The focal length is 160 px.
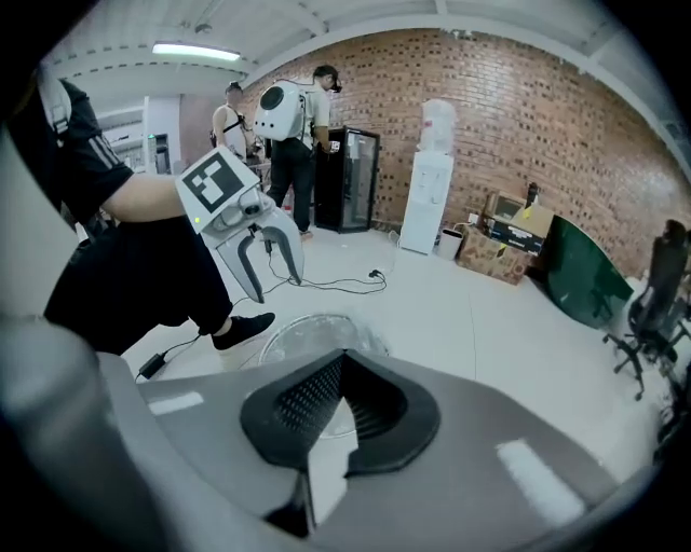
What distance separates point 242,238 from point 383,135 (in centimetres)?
188.7

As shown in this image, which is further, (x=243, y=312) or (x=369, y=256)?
(x=369, y=256)

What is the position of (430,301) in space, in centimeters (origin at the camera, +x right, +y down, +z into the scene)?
(47.8, 17.9, 86.0)

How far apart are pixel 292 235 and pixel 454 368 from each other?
0.732 metres

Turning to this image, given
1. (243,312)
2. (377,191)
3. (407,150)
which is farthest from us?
(377,191)

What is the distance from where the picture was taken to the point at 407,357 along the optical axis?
572mm

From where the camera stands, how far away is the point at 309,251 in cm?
131.2

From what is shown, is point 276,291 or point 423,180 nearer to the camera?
point 276,291

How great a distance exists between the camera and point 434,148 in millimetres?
1003

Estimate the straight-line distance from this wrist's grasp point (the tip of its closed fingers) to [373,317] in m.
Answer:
0.682

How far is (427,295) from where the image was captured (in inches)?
35.49

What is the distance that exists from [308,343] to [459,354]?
25.59 inches

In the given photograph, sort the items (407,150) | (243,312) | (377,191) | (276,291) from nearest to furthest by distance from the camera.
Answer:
(243,312)
(276,291)
(407,150)
(377,191)

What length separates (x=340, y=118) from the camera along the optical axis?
1458mm

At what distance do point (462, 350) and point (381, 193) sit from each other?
165.8 centimetres

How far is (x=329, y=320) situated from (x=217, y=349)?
55.3cm

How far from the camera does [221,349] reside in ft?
1.658

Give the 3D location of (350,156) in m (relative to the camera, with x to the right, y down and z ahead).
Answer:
(0.038, -1.080, 1.371)

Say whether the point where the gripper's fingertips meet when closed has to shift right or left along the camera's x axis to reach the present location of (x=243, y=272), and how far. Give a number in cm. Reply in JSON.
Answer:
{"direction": "left", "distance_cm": 12.9}

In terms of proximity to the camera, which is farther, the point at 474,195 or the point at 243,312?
the point at 474,195

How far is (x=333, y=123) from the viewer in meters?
1.520

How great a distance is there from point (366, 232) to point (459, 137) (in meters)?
1.368

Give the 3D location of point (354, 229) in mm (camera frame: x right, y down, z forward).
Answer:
(92, -452, 1765)

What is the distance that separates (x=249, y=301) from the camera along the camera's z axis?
0.785 m

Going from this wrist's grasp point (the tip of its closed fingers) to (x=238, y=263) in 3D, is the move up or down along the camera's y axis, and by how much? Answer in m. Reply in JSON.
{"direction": "up", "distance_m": 0.061}

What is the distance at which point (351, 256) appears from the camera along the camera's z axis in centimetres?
128.8

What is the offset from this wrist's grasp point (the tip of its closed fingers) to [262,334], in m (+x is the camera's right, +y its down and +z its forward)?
(-0.345, 0.221, 0.511)
